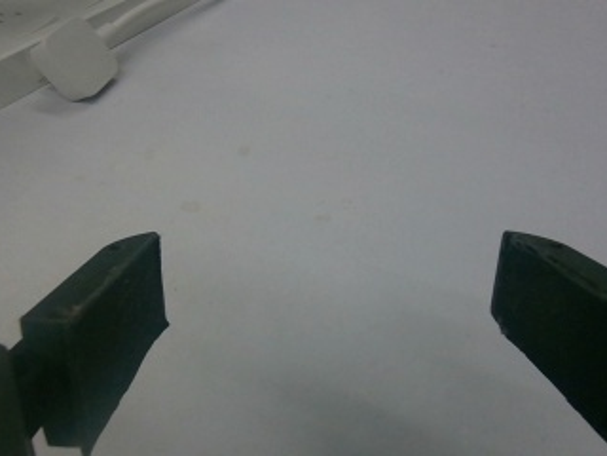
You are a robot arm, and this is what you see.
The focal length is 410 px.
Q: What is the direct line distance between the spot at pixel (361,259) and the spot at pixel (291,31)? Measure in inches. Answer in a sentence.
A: Measured in 3D, the distance from the spot at pixel (361,259) to the spot at pixel (291,31) is 8.2 inches.
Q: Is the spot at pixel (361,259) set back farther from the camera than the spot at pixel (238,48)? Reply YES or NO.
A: NO
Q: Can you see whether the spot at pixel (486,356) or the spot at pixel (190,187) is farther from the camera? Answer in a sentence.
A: Of the two, the spot at pixel (486,356) and the spot at pixel (190,187), the farther is the spot at pixel (190,187).
